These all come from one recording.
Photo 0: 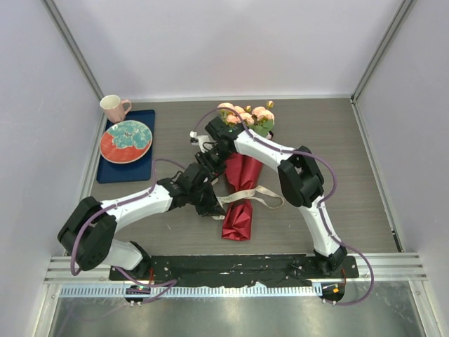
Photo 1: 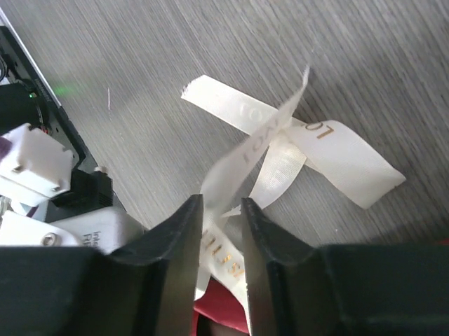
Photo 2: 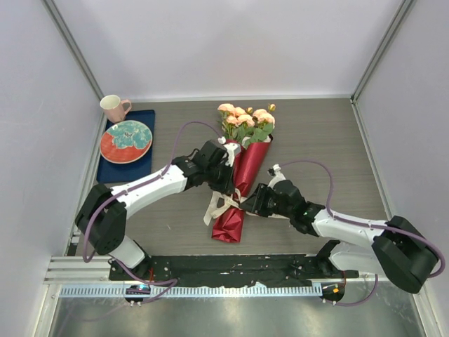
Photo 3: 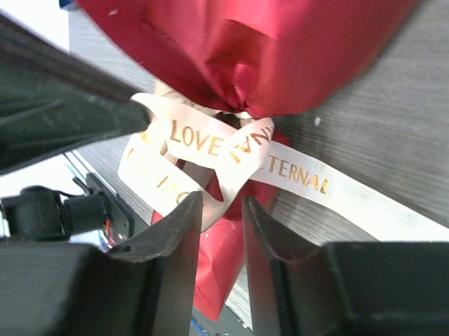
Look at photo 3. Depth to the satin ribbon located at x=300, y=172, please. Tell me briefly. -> Somewhere near 16.6 cm.
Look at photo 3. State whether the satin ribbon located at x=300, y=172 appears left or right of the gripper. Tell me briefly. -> That's right.
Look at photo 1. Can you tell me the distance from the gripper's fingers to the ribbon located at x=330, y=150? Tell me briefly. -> About 7.0 cm from the ribbon located at x=330, y=150.
